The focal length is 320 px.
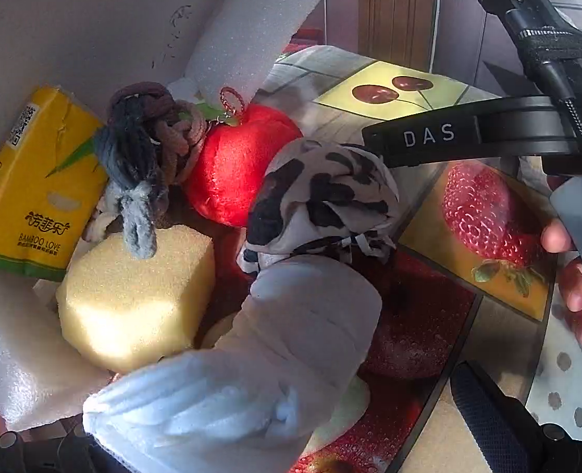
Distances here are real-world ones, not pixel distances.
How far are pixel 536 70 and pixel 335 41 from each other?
61.3cm

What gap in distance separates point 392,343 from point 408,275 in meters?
0.033

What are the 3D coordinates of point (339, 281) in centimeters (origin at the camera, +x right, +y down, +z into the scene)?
(1.4, 1.2, 8.9)

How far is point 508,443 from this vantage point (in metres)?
0.054

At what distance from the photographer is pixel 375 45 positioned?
411mm

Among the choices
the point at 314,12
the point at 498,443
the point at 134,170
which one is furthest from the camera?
the point at 314,12

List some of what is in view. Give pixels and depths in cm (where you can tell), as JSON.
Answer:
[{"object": "red plush apple", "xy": [239, 170], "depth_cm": 13.0}, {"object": "yellow sponge", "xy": [135, 300], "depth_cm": 10.3}, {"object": "tall white foam sheet", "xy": [260, 13]}, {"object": "rolled white-grey towel", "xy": [249, 404]}, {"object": "yellow tissue pack", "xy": [31, 185]}]

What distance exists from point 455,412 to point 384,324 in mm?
45

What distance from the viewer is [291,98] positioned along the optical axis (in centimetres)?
25.7

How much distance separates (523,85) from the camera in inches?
15.19

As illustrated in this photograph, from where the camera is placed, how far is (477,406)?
75 millimetres

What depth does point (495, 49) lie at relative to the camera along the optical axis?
38.0cm

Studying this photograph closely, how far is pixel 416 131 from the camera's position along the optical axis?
110mm

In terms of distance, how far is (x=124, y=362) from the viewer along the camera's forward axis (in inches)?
4.00

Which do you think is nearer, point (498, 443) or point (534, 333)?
point (498, 443)

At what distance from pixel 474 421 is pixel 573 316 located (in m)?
0.089

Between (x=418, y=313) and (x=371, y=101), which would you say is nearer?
(x=418, y=313)

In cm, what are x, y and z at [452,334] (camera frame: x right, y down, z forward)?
(6.5, 3.8, 11.3)
